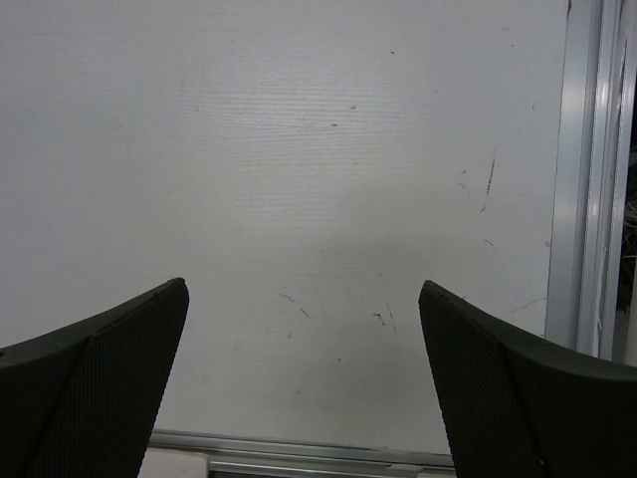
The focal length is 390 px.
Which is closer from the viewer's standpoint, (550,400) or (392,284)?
(550,400)

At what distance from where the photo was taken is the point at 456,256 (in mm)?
346

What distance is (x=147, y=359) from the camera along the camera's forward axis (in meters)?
0.115

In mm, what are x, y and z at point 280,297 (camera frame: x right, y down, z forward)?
(-36, 49, 366)

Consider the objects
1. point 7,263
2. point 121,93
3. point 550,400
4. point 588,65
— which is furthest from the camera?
point 7,263

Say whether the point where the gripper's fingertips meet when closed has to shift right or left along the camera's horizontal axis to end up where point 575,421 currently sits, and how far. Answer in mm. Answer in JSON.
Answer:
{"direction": "right", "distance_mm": 46}

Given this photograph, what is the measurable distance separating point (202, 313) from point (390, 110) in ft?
0.840

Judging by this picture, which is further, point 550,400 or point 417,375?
point 417,375

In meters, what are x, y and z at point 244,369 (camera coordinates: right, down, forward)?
(-0.072, 0.121, 0.376)

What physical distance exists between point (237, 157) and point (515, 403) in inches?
12.71

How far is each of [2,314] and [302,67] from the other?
1.281ft

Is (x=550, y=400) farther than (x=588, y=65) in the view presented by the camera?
No

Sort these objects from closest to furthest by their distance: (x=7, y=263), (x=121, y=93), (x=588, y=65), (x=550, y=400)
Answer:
(x=550, y=400) → (x=588, y=65) → (x=121, y=93) → (x=7, y=263)

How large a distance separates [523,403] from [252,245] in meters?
0.309

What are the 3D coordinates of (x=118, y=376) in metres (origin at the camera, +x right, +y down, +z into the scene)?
(-0.051, 0.034, 0.098)

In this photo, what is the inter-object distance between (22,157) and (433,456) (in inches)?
19.40

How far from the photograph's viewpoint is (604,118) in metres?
0.323

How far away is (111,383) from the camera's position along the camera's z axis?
95mm

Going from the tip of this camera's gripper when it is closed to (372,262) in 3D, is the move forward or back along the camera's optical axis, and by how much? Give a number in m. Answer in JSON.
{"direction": "forward", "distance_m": 0.204}

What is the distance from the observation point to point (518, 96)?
32.8 centimetres

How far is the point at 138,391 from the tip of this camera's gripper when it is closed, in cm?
6.5

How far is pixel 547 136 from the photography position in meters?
0.329

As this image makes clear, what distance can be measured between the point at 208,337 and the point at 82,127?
235 mm

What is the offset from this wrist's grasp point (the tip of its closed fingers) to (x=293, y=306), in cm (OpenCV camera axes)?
(-1.8, 4.1, 21.6)

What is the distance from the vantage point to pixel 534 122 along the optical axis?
0.329 metres

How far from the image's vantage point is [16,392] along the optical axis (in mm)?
65

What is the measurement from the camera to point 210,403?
0.383 meters
